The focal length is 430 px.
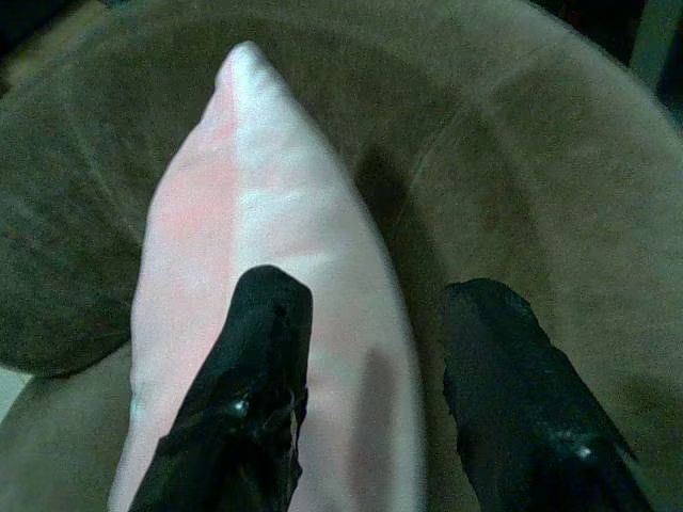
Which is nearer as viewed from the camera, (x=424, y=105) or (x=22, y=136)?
(x=424, y=105)

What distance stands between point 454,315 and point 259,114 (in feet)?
0.606

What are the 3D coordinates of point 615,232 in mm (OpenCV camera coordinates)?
(124, -10, 190)

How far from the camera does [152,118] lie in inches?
16.58

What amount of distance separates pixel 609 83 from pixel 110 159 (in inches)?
18.20

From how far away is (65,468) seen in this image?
0.527m

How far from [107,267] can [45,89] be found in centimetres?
21.7

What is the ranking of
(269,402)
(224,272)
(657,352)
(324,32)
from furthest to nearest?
1. (324,32)
2. (224,272)
3. (657,352)
4. (269,402)

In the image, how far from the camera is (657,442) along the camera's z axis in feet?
0.528

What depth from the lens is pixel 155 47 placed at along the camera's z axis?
1.309 feet

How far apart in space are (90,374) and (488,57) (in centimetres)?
65.3

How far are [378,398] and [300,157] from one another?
12.7cm

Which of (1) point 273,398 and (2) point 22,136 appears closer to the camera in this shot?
(1) point 273,398

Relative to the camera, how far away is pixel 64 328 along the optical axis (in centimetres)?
58.5

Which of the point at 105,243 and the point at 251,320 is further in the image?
the point at 105,243

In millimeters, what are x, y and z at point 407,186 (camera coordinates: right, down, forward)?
(42, -41, 259)

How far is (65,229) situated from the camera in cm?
52.0

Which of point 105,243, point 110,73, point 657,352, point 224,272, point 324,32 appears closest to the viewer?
point 657,352

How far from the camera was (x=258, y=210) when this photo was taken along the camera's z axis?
217 millimetres

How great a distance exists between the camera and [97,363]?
0.637 meters

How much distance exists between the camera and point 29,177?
1.621 feet

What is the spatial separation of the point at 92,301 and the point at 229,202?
45.6cm

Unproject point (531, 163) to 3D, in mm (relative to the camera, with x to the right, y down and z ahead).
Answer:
(97, -45, 214)
